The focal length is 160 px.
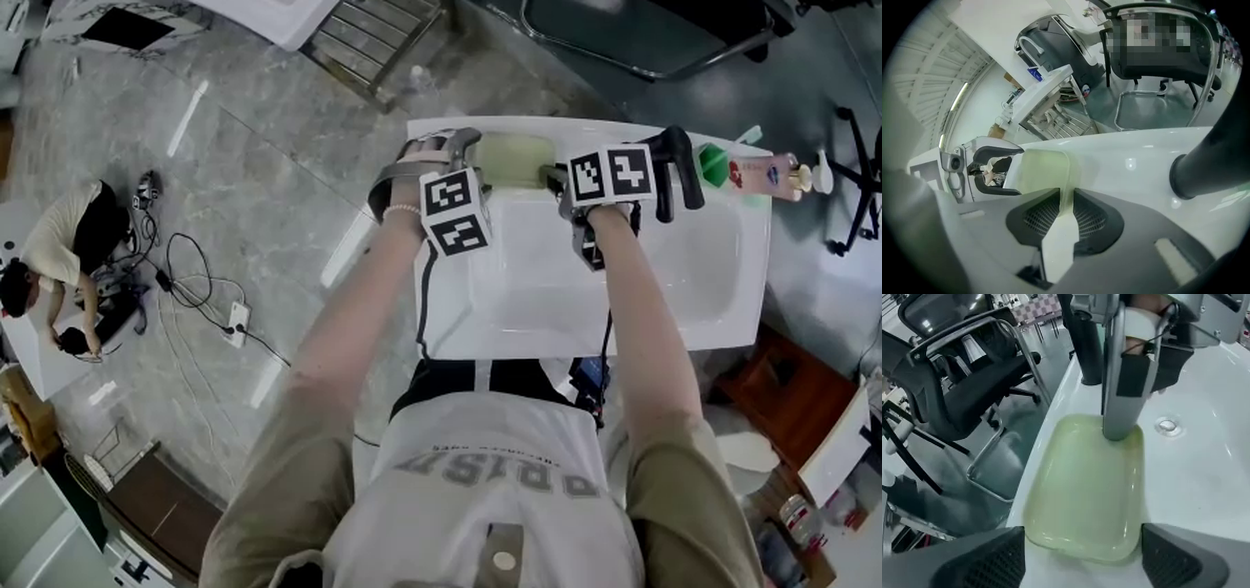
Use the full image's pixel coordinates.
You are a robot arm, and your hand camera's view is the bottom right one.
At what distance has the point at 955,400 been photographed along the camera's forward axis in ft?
1.694

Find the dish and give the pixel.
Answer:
(1086, 487)

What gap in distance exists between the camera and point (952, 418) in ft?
1.302

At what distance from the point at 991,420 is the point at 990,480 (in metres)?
0.550

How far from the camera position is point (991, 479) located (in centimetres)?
82.3

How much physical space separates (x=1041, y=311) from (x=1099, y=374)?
2.254m

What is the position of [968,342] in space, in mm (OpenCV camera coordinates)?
(-554, -552, 749)

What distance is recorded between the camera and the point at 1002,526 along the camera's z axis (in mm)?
637

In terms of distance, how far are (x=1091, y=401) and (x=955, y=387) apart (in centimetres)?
77.4

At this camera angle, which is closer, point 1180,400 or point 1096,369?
point 1096,369

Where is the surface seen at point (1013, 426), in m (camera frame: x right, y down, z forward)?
(-0.368, -0.101, 1.099)

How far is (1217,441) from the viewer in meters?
0.205

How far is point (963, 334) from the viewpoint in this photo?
1.164 feet

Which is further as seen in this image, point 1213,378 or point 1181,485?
point 1213,378

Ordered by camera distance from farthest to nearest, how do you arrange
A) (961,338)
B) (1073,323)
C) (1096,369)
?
1. (961,338)
2. (1096,369)
3. (1073,323)

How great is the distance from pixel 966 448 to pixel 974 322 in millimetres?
1032

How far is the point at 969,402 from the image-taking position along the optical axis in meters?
0.444

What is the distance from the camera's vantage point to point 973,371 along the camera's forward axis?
2.702 feet
